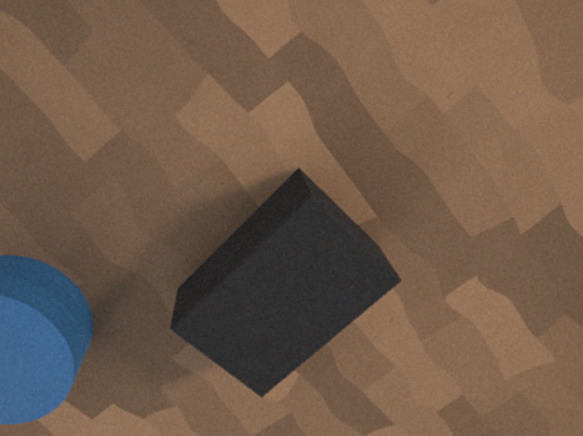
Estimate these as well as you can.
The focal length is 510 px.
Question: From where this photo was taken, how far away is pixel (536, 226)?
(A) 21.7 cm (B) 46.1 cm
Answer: A

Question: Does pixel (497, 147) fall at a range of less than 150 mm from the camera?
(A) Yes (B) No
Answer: B

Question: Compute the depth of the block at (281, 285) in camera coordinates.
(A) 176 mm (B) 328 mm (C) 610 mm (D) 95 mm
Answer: A

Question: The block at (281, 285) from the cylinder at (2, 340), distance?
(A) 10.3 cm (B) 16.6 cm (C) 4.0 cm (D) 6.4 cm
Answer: A

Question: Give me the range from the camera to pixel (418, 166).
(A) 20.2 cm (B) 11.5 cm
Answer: A

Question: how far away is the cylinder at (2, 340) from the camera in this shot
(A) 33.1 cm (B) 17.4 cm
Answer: B

